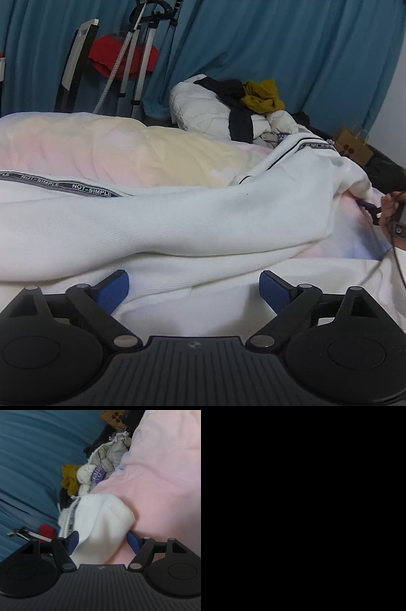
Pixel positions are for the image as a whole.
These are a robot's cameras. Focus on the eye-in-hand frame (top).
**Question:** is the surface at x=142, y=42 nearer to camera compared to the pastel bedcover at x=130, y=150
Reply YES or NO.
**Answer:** NO.

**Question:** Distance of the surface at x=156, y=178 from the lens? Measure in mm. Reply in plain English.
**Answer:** The range from the camera to the surface at x=156, y=178 is 333 mm.

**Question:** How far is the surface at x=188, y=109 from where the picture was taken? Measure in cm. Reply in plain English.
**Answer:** The camera sees the surface at x=188, y=109 at a depth of 98 cm.

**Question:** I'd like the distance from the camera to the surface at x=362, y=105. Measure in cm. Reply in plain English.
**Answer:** Relative to the camera, the surface at x=362, y=105 sits at a depth of 150 cm.

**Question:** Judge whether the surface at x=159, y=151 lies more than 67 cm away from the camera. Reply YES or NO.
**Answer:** NO.

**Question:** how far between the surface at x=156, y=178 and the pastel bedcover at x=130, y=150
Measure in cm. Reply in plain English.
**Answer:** The estimated distance from the pastel bedcover at x=130, y=150 to the surface at x=156, y=178 is 8 cm.

